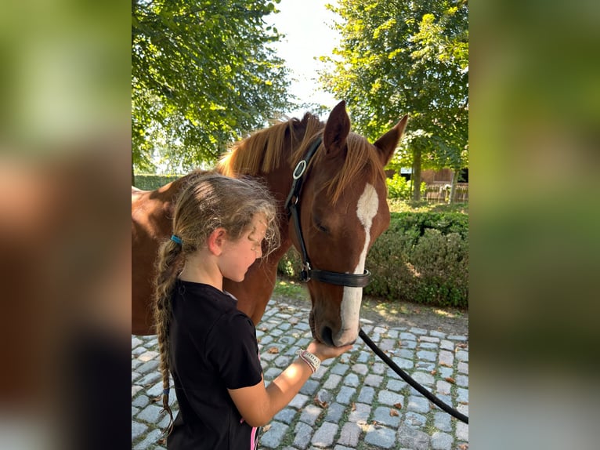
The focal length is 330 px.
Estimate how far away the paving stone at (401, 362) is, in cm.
422.3
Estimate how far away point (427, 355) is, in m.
4.418
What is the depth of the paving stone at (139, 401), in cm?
333.4
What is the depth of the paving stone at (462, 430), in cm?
297.1
